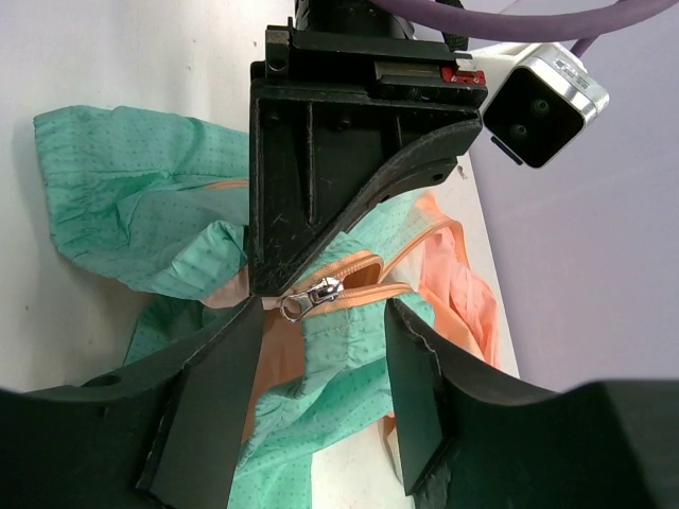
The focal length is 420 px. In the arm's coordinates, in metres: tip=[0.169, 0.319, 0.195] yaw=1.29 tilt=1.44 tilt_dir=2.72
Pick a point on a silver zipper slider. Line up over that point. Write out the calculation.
Silver zipper slider: pixel (298, 304)
Going straight down, the gripper lands at: (125, 378)
Offset right in the picture ≈ 0.005 m
Offset up in the picture ≈ 0.008 m
Picture right, in the arm's axes = (cos(yaw), sin(yaw)) = (cos(1.29), sin(1.29)) = (0.277, 0.961)
Picture up, in the arm's axes = (-sin(yaw), cos(yaw)) = (-0.961, 0.277)
Move = offset right × picture right + offset up × picture up = 0.005 × (0.277, 0.961) + 0.008 × (-0.961, 0.277) = (-0.006, 0.007) m
New position = tip + move = (0.169, 0.319) + (-0.006, 0.007) = (0.163, 0.326) m
Distance to move = √((-0.006)² + 0.007²) = 0.009 m
Lined up to begin with (within 0.02 m)? 0.009 < 0.02, so yes
